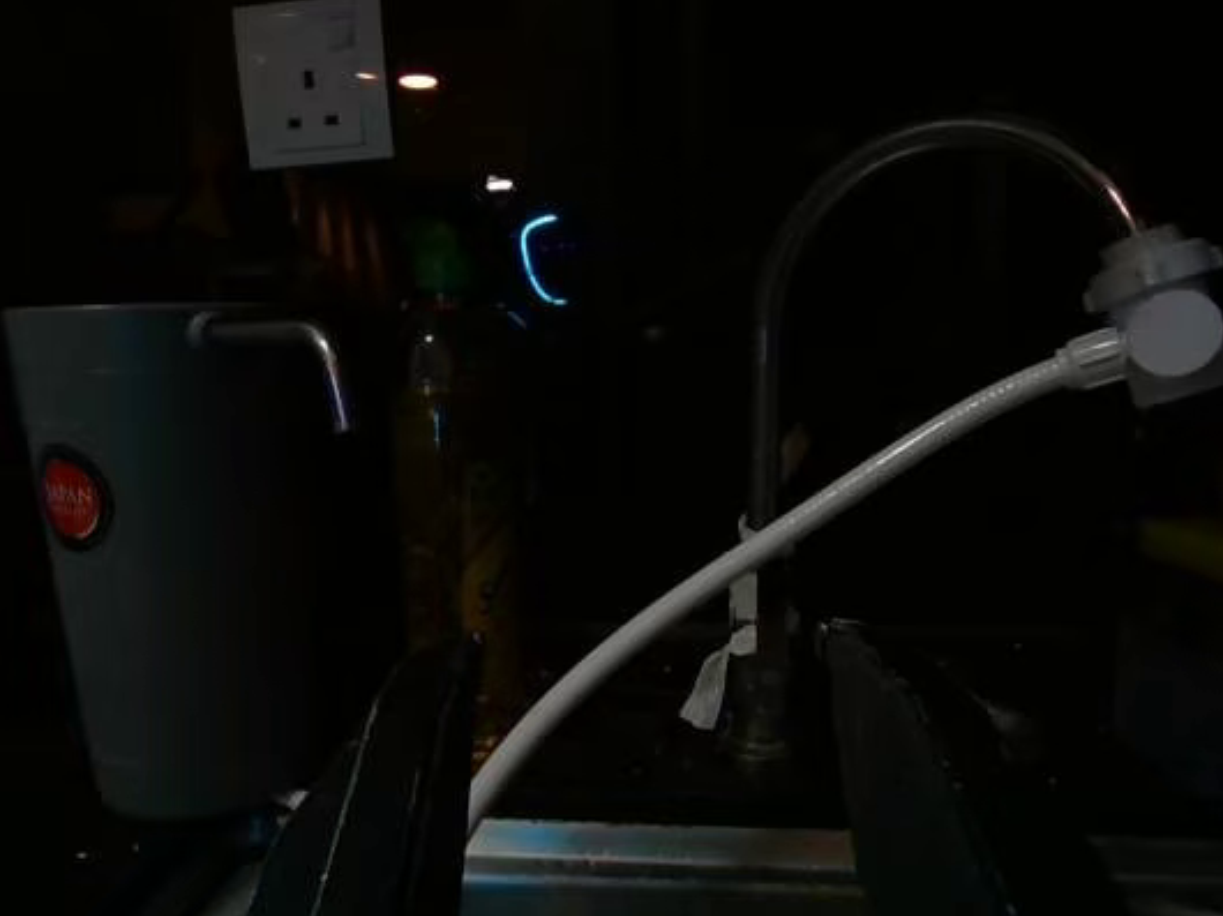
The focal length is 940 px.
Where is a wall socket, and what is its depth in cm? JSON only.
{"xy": [312, 58], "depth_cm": 49.9}
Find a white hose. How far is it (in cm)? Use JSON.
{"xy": [1060, 372], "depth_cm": 32.9}
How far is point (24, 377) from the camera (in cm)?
41.3
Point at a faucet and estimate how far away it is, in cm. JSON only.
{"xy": [758, 677], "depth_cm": 44.6}
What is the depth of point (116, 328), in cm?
39.3
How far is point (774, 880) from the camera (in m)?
0.435
